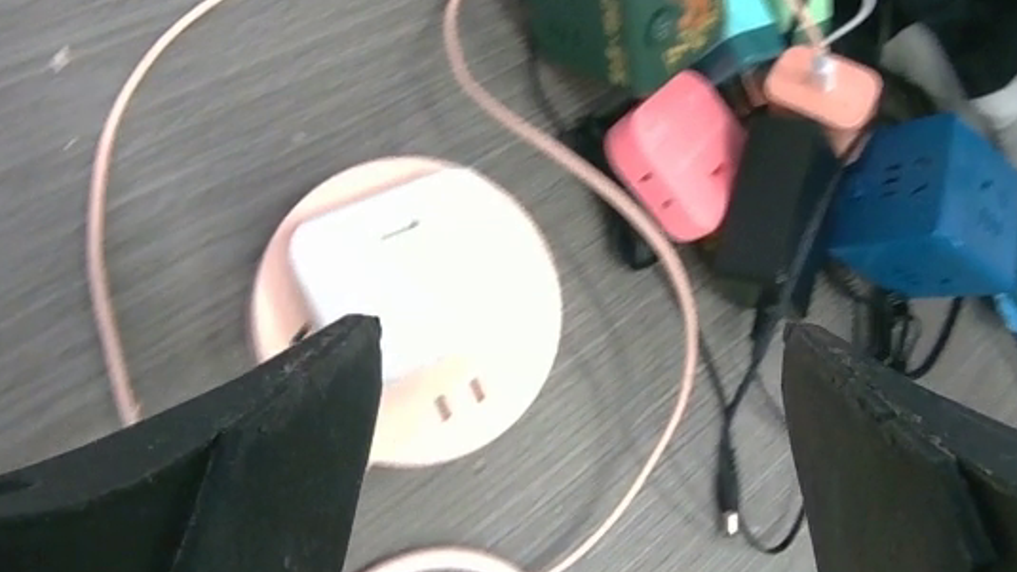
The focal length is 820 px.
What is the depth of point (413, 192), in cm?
25.4
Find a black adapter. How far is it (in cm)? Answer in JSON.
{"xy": [786, 175], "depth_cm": 32.0}
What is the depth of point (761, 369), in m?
0.354
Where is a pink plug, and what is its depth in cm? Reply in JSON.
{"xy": [673, 147], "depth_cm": 31.7}
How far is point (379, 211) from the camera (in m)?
0.249
